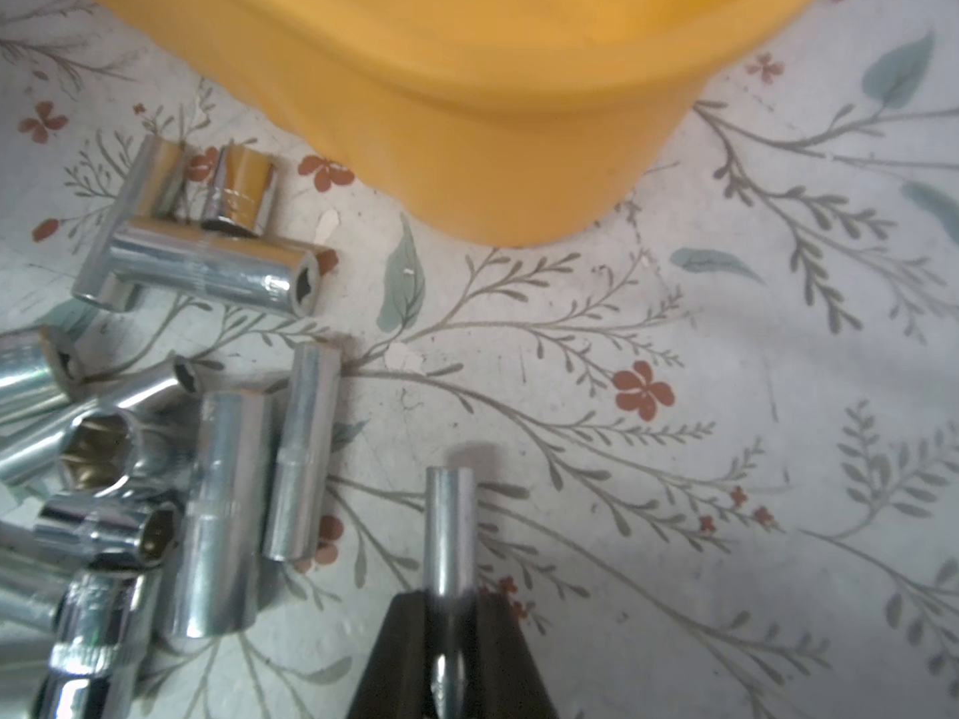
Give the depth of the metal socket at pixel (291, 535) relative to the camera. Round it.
0.10 meters
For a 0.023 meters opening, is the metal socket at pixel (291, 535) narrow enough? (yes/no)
yes
